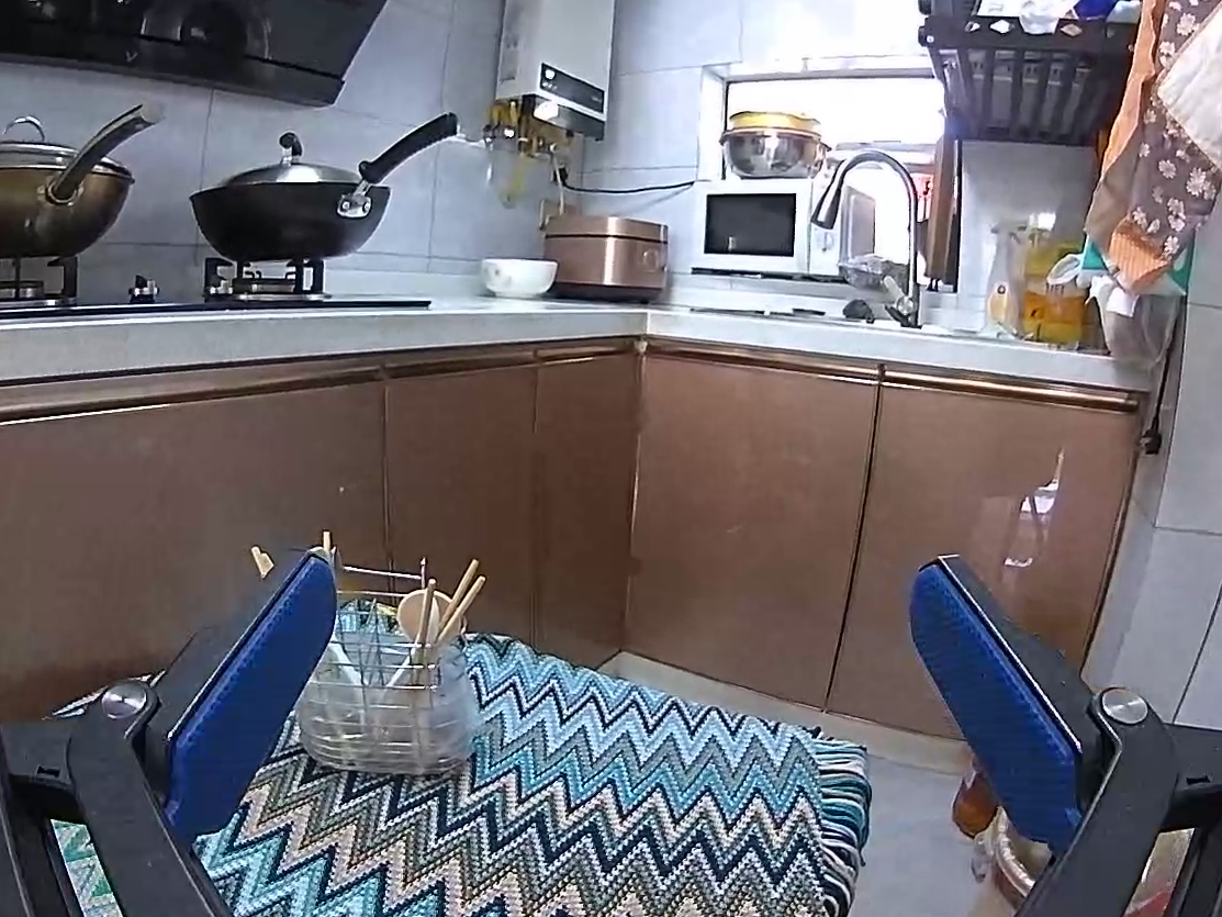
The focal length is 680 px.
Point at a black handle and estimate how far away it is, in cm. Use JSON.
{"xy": [446, 126], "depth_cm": 78.9}
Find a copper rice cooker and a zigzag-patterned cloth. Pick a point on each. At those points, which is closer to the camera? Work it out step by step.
Copper rice cooker: pixel (611, 260), depth ≈ 161.8 cm
Zigzag-patterned cloth: pixel (636, 864), depth ≈ 37.1 cm
Depths: 37.1 < 161.8
Closer: zigzag-patterned cloth
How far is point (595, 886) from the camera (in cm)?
34.9
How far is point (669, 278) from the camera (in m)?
1.856
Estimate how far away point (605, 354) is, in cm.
117.0
